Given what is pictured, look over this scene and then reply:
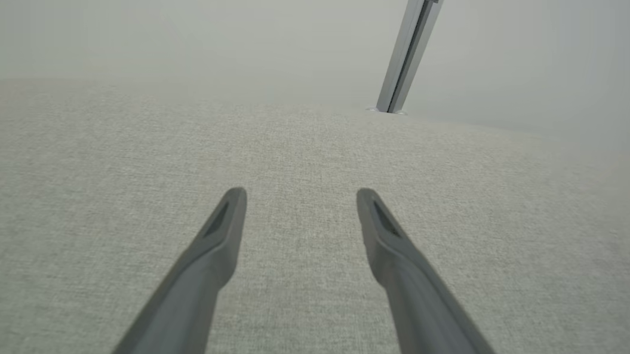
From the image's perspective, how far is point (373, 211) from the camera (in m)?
0.092

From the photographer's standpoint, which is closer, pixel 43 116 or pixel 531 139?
pixel 43 116

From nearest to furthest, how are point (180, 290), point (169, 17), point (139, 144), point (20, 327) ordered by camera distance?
point (180, 290)
point (20, 327)
point (139, 144)
point (169, 17)

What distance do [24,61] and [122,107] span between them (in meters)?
0.563

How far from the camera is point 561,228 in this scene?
0.752 ft

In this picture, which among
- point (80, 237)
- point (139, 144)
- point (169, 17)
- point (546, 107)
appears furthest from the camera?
point (546, 107)

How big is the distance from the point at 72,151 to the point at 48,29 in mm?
558

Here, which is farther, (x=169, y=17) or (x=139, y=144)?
(x=169, y=17)

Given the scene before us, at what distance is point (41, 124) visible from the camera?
0.260 m

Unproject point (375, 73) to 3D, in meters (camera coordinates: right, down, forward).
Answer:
(0.132, -0.227, 0.636)

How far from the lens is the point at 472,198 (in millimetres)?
243

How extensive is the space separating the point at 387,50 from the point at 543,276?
530 millimetres

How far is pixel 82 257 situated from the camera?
0.160 m

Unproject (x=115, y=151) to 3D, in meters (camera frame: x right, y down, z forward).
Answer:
(-0.164, -0.021, 0.237)

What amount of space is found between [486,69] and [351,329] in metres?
0.677

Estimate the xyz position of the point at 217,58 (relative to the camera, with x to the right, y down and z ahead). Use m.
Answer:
(-0.204, -0.250, 0.610)

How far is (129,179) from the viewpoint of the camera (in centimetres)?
21.3

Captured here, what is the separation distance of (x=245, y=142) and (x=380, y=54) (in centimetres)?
45.4

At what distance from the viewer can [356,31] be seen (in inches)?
22.90

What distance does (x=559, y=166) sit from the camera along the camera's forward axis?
30.3cm

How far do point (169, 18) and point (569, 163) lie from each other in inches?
26.70

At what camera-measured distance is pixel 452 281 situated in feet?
0.591

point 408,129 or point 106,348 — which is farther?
point 408,129
